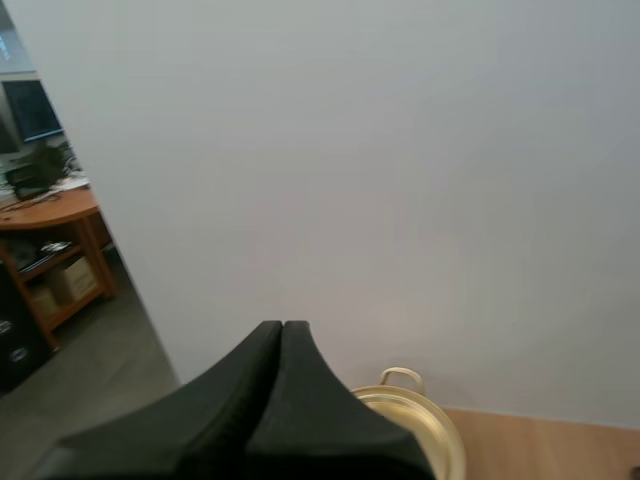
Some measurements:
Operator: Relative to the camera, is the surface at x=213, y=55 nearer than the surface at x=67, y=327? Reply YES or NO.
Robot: YES
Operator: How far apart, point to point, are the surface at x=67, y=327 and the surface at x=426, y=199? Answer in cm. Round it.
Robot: approximately 254 cm
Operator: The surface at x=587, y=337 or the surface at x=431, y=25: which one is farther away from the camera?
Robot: the surface at x=587, y=337
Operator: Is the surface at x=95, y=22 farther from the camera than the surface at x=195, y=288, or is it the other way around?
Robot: the surface at x=195, y=288
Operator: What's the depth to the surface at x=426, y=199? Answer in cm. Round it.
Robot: approximately 40 cm
